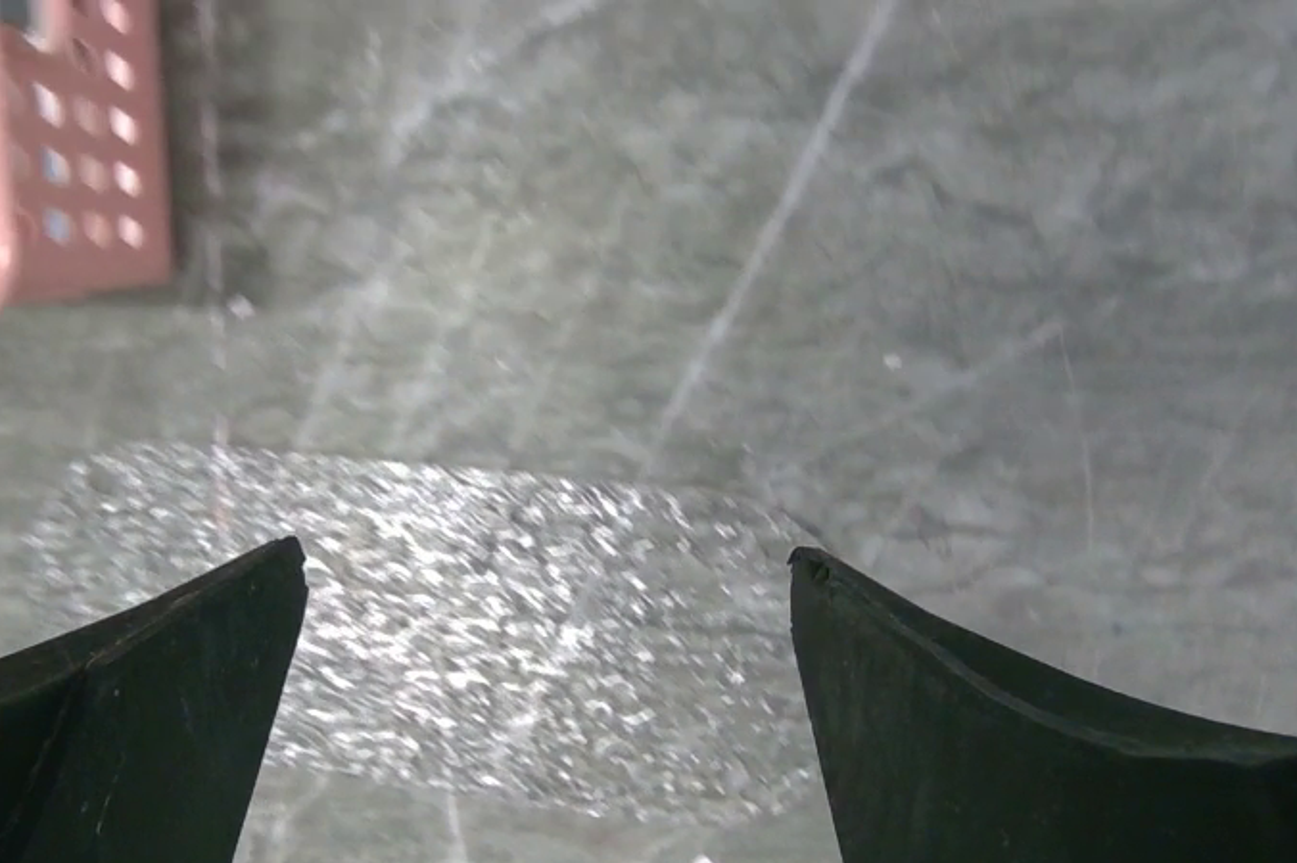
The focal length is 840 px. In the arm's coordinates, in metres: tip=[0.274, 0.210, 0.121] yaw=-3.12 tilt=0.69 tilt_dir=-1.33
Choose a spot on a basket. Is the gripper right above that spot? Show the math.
Basket: pixel (62, 133)
Where the gripper would land: (621, 444)
Offset right in the picture ≈ -0.130 m
Offset up in the picture ≈ 0.086 m
Picture right, in the arm's axes = (cos(yaw), sin(yaw)) = (cos(-3.12), sin(-3.12)) = (-1.000, -0.022)
Picture up, in the arm's axes = (-sin(yaw), cos(yaw)) = (0.022, -1.000)
Move = offset right × picture right + offset up × picture up = -0.130 × (-1.000, -0.022) + 0.086 × (0.022, -1.000) = (0.132, -0.083) m
New position = tip + move = (0.274, 0.210) + (0.132, -0.083) = (0.406, 0.127) m
Length of the move = √(0.132² + (-0.083)²) = 0.156 m
Lined up (within 0.02 m)? 0.156 ≥ 0.02, so no
